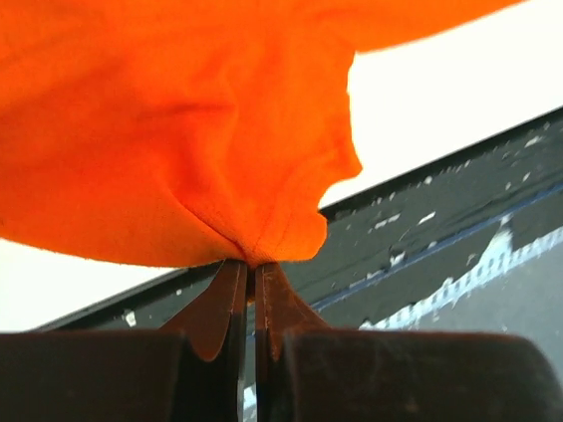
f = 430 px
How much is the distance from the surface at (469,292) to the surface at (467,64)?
The straight-line distance between the surface at (469,292) and the surface at (467,64) is 19.4 cm.

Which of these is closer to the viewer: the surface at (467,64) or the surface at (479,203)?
Comparing how far the surface at (467,64) and the surface at (479,203) are from the camera, the nearer is the surface at (467,64).

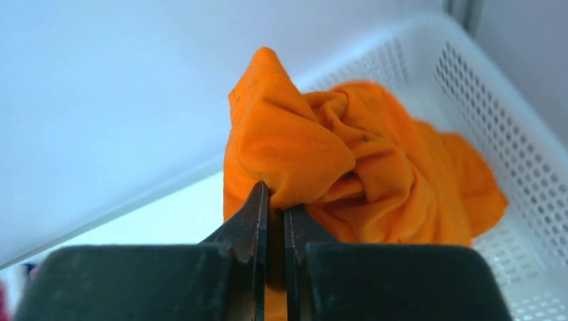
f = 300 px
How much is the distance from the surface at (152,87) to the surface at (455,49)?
The straight-line distance between the surface at (152,87) and the surface at (455,49) is 36.0 cm.

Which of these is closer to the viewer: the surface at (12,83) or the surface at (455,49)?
Comparing how far the surface at (12,83) and the surface at (455,49) are from the camera, the nearer is the surface at (12,83).

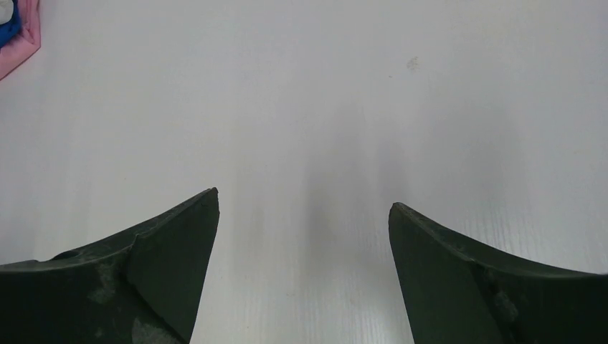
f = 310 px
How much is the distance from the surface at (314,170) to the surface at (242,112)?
The straight-line distance between the surface at (314,170) and the surface at (242,112) is 9.8 cm.

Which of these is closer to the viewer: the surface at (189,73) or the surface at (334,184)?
Comparing how far the surface at (189,73) and the surface at (334,184) are from the camera, the nearer is the surface at (334,184).

